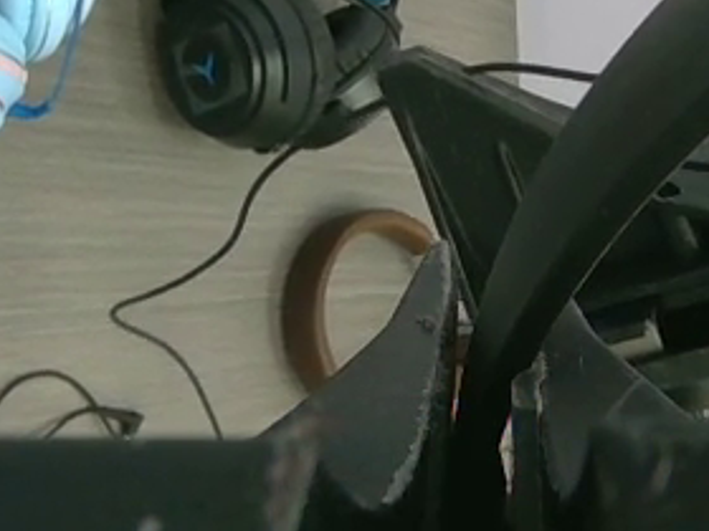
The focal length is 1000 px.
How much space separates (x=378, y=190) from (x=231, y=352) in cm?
17.8

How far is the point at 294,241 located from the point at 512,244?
579 mm

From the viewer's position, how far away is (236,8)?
1.776 feet

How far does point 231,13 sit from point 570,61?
47.5 centimetres

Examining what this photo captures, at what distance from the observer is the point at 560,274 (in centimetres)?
9.2

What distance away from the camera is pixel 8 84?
456 millimetres

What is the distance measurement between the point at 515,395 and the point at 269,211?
0.572 metres

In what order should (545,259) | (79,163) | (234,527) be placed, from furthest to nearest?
(79,163) → (545,259) → (234,527)

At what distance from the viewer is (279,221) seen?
26.24 inches

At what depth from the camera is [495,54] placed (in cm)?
87.4

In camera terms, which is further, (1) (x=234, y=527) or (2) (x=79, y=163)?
(2) (x=79, y=163)

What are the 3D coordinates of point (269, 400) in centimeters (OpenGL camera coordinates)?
(-5.0, -8.3, -65.4)

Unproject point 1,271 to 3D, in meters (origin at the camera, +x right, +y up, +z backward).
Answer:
(-0.171, -0.001, -0.524)

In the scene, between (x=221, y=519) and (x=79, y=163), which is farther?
(x=79, y=163)

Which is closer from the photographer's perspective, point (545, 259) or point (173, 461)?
point (173, 461)

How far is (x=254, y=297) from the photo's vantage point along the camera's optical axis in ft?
2.124

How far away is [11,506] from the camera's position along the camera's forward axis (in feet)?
0.116

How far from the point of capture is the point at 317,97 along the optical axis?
1.844 feet

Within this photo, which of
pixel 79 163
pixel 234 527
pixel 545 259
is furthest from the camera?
pixel 79 163

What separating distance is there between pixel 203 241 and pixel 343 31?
0.151 m

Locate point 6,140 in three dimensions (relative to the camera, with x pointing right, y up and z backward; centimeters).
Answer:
(-17.3, 6.5, -52.6)

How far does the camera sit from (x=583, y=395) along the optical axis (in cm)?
9.0

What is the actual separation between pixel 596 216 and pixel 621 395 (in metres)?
0.017
